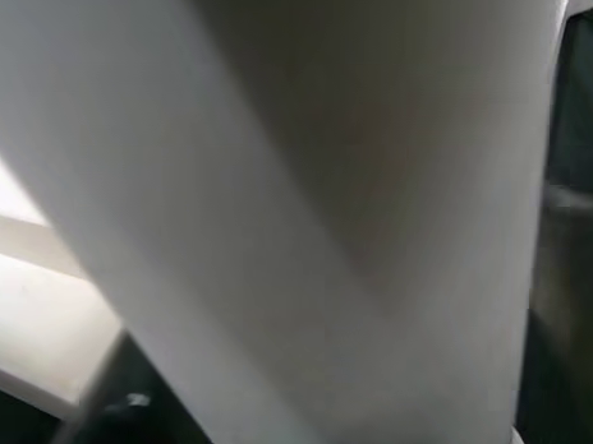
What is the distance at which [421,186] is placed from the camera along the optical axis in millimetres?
52

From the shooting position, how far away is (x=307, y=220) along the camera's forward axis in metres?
0.052

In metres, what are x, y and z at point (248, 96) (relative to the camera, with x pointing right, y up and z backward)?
(-0.004, 0.011, -0.046)

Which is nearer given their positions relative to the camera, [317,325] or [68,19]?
[68,19]

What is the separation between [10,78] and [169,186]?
0.052 ft

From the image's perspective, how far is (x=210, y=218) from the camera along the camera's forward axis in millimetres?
52

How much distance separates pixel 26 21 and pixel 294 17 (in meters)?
0.021

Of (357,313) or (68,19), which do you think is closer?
(68,19)

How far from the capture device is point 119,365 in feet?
0.242

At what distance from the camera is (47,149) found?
0.049 meters

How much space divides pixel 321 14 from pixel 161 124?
1.7cm

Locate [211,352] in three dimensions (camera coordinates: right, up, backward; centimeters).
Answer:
(-1.0, -1.6, -6.5)

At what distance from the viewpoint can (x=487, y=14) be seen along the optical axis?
0.143 ft

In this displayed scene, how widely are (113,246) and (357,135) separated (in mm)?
30

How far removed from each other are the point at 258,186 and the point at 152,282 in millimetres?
19

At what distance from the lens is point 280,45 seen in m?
0.044

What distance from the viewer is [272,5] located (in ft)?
0.138

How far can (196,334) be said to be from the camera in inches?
2.52

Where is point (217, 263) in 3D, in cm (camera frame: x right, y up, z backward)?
(-0.8, -0.4, -5.6)
